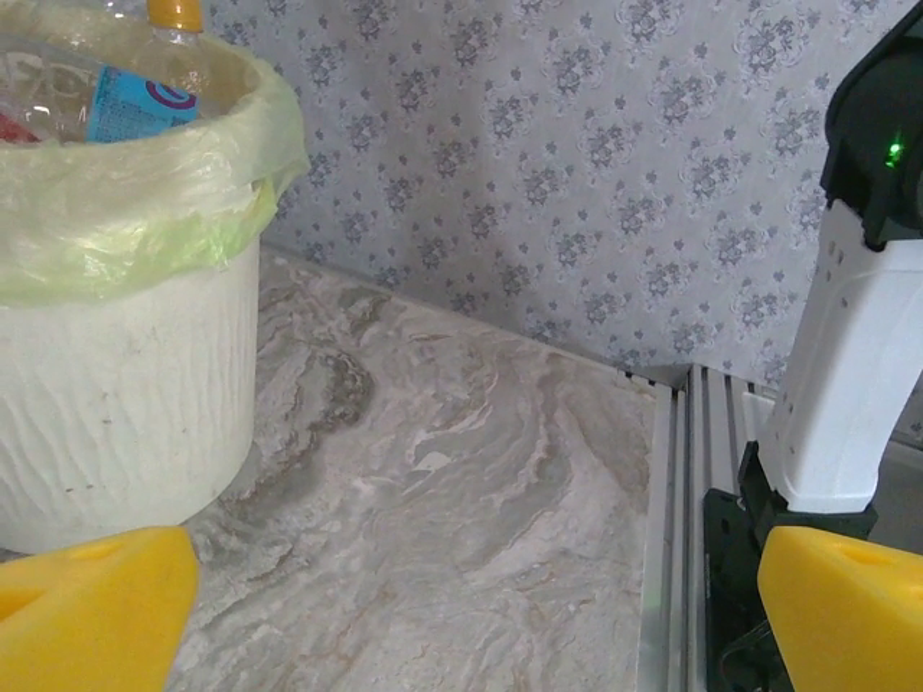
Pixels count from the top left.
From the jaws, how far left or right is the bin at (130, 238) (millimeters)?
158 millimeters to the left
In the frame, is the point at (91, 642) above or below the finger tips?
below
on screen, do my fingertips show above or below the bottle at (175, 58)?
below
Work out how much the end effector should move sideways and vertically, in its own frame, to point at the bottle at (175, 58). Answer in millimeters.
194 millimeters to the left and 84 millimeters up
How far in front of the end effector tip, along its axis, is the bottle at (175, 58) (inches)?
13.2 inches
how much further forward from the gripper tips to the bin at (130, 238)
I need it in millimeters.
182 millimeters
